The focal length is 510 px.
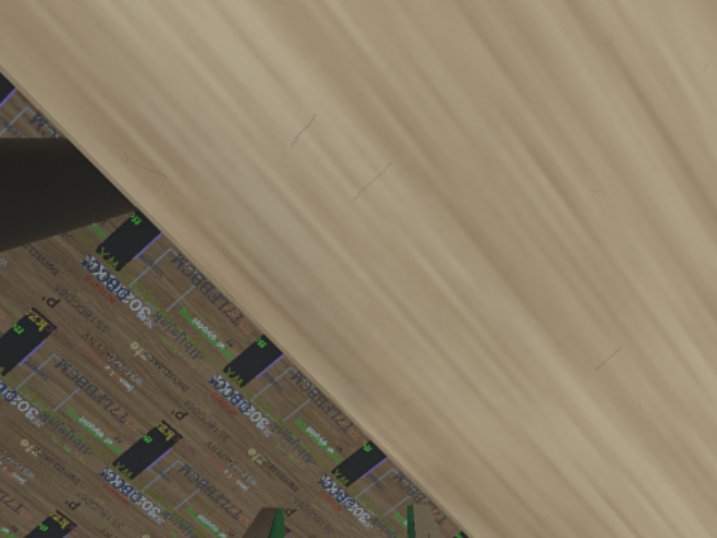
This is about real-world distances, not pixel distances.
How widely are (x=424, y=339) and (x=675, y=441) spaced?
0.266 feet

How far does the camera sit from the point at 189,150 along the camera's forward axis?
123 mm

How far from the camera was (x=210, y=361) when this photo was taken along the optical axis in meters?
0.81

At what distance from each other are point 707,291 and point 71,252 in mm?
817

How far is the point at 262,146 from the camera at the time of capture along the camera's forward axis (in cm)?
12.3

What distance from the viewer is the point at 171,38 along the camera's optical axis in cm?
11.8

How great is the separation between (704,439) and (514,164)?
99mm

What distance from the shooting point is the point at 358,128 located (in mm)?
121

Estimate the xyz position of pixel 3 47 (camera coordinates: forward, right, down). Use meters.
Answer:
(0.119, -0.075, -0.047)

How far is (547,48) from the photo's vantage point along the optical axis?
0.382 feet

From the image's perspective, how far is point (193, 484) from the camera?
2.843ft

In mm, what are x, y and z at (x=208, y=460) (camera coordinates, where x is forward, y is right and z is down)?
(855, -244, 316)

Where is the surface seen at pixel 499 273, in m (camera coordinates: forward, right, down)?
(0.129, 0.036, 0.001)

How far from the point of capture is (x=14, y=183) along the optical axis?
410 millimetres

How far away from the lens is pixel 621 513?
0.480ft
